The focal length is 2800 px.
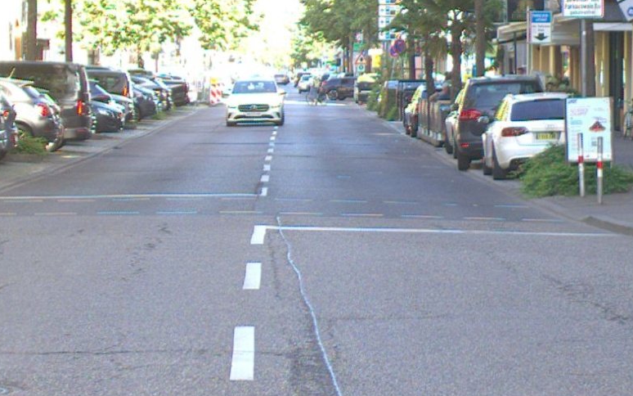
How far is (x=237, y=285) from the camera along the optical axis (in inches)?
785

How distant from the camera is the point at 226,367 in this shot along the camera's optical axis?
567 inches

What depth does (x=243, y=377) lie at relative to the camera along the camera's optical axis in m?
13.9

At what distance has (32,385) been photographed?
1367cm

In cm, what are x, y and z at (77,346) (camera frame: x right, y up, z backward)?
(-132, -81, -1544)

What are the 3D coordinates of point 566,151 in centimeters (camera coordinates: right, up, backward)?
(364, 67, -4091)

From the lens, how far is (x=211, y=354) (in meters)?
15.0

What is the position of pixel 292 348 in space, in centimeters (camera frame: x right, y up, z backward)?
(-13, -82, -1531)

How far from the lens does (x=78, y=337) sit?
628 inches

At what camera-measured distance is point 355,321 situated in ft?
56.2

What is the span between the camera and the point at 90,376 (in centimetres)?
1388

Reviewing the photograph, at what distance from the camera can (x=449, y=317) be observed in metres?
17.4
